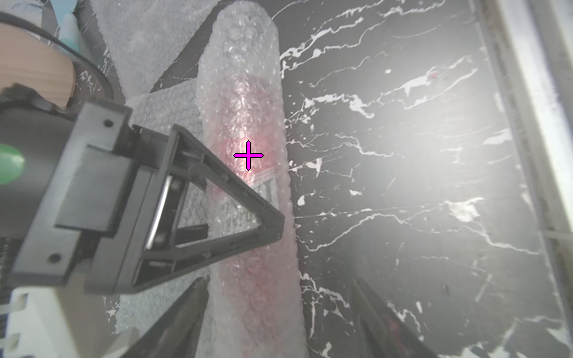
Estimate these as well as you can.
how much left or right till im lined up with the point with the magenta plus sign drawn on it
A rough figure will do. left 2 cm
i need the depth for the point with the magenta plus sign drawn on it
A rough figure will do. 13 cm
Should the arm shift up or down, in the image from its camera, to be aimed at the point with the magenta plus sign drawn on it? up
